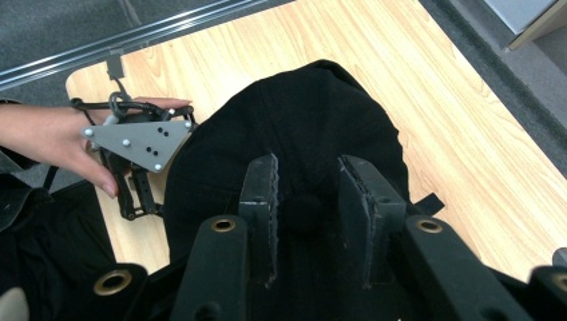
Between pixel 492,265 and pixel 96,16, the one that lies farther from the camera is pixel 96,16.
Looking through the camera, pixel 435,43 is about 492 millimetres away.
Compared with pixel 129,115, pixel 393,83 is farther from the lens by 171 millimetres.
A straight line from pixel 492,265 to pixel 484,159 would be 148 millimetres long.
